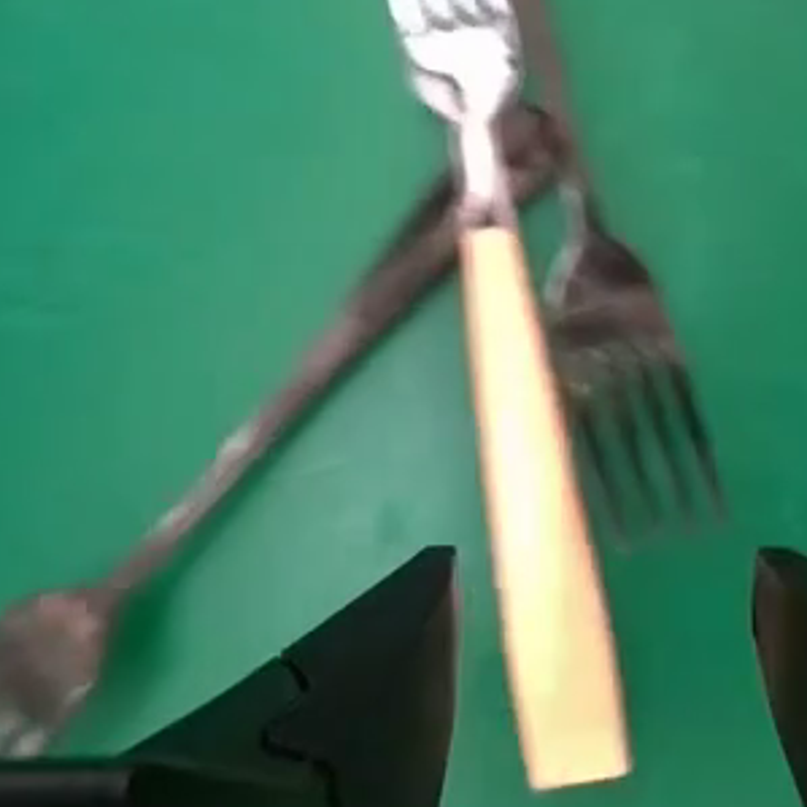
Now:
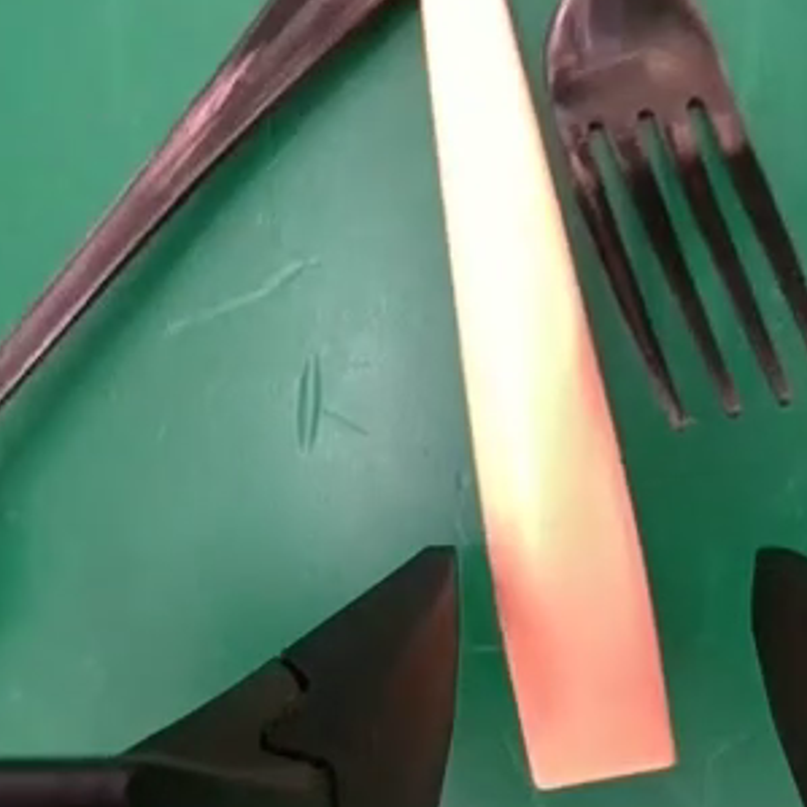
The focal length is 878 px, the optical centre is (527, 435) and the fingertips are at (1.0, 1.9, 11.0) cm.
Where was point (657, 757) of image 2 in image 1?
[620, 765]
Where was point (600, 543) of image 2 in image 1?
[581, 612]
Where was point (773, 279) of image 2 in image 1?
[690, 441]
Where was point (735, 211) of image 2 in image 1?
[670, 400]
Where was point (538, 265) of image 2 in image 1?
[537, 419]
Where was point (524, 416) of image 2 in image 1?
[529, 524]
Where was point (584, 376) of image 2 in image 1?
[568, 498]
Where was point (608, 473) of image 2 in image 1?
[586, 566]
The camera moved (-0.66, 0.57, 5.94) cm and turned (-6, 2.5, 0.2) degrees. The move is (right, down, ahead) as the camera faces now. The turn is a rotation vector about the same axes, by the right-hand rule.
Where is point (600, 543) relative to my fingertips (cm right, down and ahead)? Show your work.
In image 1: (581, 612)
Lens distortion: small
With the camera's turn undone = (581, 612) rotated by (6, -2.5, -0.2) degrees = (543, 518)
Parallax in x = 543 - 600 = -57 px
Pixels from centre = 543 - 527 = 16 px
Depth = (focal length · move right - pixels from centre · move ahead) / parallax = (878 · (-0.66) - 16 · 5.94) / (-57) = (-579.48 - 95.04) / (-57) = -674.52 / (-57) = 11.8 cm
Right of the camera = (x - centre x) · depth / focal length = (600 - 527) · 11.8 / 878 = 1.0 cm
Down from the camera = (y - centre y) · depth / focal length = (543 - 435) · 11.8 / 878 = 1.5 cm
From the fingertips = (right, down, depth) - fingertips = (1.0, 1.5, 11.8) - (1.0, 1.9, 11.0) = (0.0, -0.4, 0.8) cm
Would closing now pinch that exact spot? maybe
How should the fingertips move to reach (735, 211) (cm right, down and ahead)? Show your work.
In image 1: (670, 400)
Lens distortion: small
With the camera's turn undone = (670, 400) rotated by (6, -2.5, -0.2) degrees = (632, 307)
Parallax in x = 632 - 735 = -103 px
Pixels from centre = 632 - 527 = 105 px
Depth = (focal length · move right - pixels from centre · move ahead) / parallax = (878 · (-0.66) - 105 · 5.94) / (-103) = (-579.48 - 623.7) / (-103) = -1203.18 / (-103) = 11.7 cm
Right of the camera = (x - centre x) · depth / focal length = (735 - 527) · 11.7 / 878 = 2.8 cm
Down from the camera = (y - centre y) · depth / focal length = (211 - 435) · 11.7 / 878 = -3.0 cm
From the fingertips = (right, down, depth) - fingertips = (2.8, -3.0, 11.7) - (1.0, 1.9, 11.0) = (1.8, -4.9, 0.7) cm
Would closing now pinch that exact spot? no
